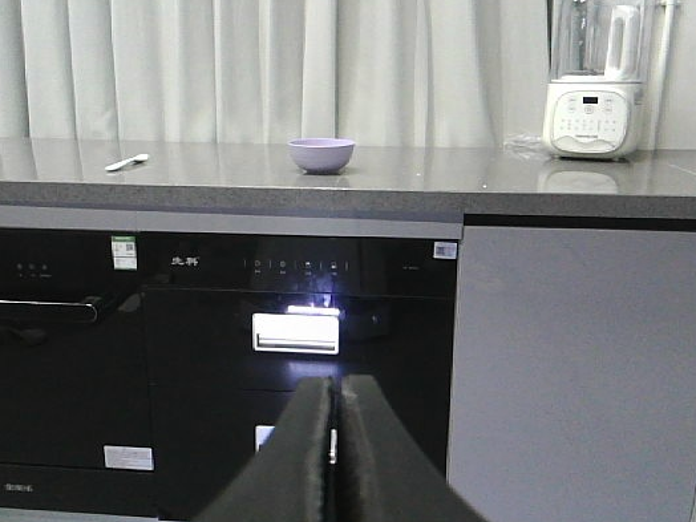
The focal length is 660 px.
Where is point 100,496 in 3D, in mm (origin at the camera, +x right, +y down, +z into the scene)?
(-516, 491, 1384)

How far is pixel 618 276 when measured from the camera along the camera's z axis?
1.15 m

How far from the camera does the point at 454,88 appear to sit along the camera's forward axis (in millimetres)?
1697

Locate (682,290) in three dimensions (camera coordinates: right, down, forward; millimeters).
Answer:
(570, 50, 1148)

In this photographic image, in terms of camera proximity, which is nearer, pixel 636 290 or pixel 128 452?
pixel 636 290

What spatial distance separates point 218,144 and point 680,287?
1129 mm

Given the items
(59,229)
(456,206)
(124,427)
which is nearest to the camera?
(456,206)

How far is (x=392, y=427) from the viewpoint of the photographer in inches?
3.86

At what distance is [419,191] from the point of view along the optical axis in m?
1.12

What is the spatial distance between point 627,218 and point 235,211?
66.8 centimetres

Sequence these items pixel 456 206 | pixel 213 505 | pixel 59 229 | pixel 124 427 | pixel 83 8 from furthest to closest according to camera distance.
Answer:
pixel 83 8 → pixel 124 427 → pixel 59 229 → pixel 456 206 → pixel 213 505

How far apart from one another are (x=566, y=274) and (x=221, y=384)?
2.210 ft

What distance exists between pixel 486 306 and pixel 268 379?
17.11 inches

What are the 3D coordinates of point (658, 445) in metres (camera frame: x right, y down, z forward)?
(0.573, 0.342, 1.243)

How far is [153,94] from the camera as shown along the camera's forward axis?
177.8cm

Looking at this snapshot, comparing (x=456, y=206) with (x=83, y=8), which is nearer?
(x=456, y=206)

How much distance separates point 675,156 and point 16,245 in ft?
4.66

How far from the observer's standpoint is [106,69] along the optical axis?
1761 millimetres

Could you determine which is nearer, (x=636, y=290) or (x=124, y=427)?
(x=636, y=290)

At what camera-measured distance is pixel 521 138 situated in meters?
1.72

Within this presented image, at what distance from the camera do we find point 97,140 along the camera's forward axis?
5.910 feet

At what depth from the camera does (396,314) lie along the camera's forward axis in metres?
1.21

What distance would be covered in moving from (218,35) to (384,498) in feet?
5.74
